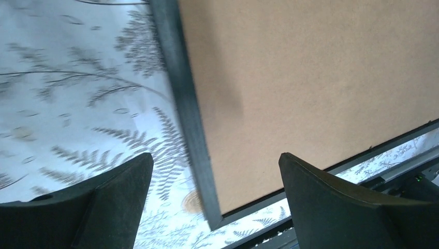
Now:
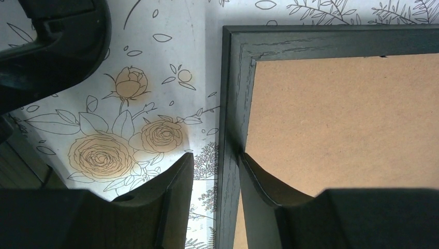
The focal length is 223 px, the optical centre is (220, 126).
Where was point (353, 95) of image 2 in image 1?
out of view
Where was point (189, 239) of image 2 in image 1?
[133, 132]
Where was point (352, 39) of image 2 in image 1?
out of view
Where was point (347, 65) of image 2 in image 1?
out of view
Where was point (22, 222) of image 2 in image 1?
on the gripper
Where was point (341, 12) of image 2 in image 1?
out of view
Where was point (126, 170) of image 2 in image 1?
out of view
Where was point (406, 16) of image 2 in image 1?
out of view
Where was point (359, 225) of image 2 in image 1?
on the gripper
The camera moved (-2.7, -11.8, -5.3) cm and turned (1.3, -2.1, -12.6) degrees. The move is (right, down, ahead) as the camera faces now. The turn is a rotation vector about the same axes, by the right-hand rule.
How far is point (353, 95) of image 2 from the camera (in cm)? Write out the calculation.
Same point in image 1: out of view, so can't triangulate
Depth: about 15.4 cm
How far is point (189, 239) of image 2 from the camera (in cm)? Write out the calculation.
Same point in image 1: (133, 132)
Lens distortion: small
With the camera's turn undone = (133, 132) rotated by (-1.3, 2.1, 12.6) degrees = (142, 119)
Parallax in y = 119 - 239 = -120 px
Pixels from centre = 119 - 126 = -7 px
Depth = (focal length * move down - pixels from centre * move ahead) / parallax = (223 * (-11.8) - (-7) * (-5.3)) / (-120) = (-2631.4 - 37.1) / (-120) = -2668.5 / (-120) = 22.2 cm
